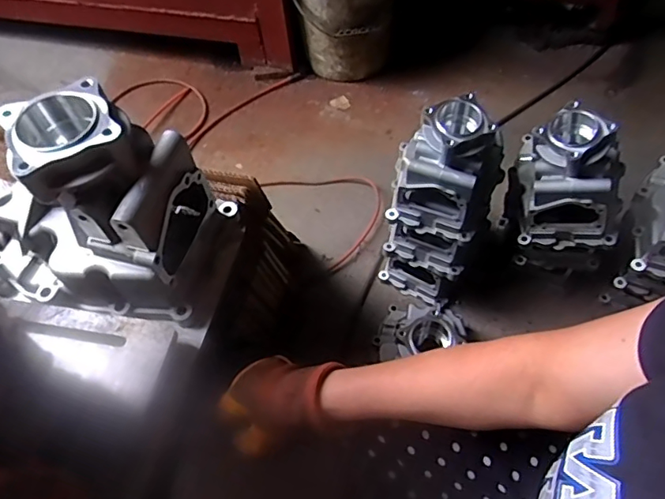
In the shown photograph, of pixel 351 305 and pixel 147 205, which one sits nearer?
pixel 147 205

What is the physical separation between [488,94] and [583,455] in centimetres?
145.5

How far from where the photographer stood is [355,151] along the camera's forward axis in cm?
140.3

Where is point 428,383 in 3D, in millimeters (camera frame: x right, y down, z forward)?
(86, 120, 459)

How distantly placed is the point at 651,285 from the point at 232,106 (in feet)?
3.682

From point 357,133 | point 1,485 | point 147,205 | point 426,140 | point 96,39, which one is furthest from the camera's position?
point 96,39

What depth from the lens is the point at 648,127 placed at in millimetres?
1470

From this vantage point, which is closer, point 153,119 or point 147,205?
point 147,205

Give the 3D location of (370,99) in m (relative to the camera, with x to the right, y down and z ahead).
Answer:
(0.111, -0.441, 1.513)

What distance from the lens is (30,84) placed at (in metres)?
1.590

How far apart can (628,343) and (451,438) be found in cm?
22.1

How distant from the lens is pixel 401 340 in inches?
34.55

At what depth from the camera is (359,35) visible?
1.403 meters

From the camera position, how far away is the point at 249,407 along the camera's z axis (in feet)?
1.660

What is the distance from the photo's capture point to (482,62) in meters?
1.574

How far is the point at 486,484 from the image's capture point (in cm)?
48.7

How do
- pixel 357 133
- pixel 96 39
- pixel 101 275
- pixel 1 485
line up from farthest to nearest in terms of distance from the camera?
pixel 96 39 > pixel 357 133 > pixel 101 275 > pixel 1 485

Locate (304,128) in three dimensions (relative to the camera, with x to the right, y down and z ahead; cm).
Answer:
(-7.8, -33.8, 143.0)

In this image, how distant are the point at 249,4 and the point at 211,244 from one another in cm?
104.4

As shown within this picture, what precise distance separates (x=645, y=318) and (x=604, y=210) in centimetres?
56.1

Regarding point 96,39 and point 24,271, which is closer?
point 24,271

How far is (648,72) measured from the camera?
1546mm

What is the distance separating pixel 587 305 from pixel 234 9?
3.851 ft
